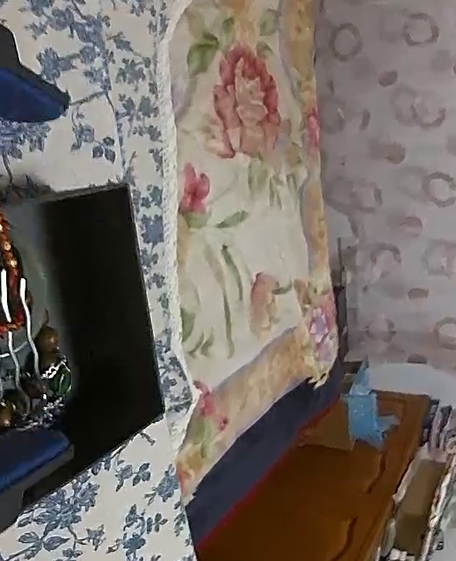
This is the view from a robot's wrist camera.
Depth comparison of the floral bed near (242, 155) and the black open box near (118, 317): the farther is the floral bed.
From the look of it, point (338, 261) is 2.12m from the camera.
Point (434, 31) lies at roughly 1.55m from the camera.
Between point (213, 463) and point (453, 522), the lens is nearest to point (213, 463).
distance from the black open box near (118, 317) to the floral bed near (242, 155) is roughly 0.78m
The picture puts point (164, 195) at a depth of 0.74m.
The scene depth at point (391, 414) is 2.02m.
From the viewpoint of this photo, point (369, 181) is 1.92m away.
